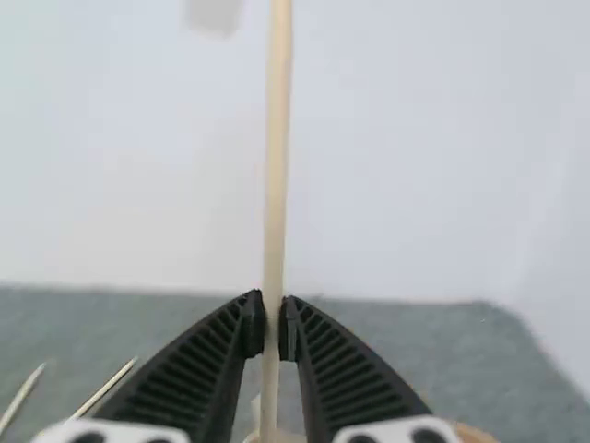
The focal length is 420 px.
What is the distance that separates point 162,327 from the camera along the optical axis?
508 mm

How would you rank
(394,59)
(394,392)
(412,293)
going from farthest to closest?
(412,293), (394,59), (394,392)

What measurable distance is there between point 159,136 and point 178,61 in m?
0.09

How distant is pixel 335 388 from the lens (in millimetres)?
90

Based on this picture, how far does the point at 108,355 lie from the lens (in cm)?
46.1

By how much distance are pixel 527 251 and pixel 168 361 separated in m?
0.66

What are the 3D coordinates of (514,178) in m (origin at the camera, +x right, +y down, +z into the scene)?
(0.311, -0.056, 0.586)

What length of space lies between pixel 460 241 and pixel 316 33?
0.36 metres

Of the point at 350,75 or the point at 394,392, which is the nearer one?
the point at 394,392

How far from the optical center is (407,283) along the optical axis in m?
0.64

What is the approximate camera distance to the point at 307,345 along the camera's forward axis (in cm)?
10.3

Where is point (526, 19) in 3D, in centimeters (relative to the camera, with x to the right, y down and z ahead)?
(27.7, -23.4, 49.4)

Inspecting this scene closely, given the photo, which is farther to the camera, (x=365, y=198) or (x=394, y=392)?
(x=365, y=198)

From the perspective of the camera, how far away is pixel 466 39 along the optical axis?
1.623 feet

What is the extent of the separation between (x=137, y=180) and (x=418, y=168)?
0.36 meters

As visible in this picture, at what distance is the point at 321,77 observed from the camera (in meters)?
0.49

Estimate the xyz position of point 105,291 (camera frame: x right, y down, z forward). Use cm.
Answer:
(-24.6, 9.6, 55.9)

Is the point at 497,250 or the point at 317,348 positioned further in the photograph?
the point at 497,250

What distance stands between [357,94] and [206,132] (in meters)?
0.19

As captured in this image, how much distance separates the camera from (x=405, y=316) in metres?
0.59

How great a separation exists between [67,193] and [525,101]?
0.58 metres

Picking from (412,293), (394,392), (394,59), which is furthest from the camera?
(412,293)

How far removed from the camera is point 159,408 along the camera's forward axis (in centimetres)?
8.1
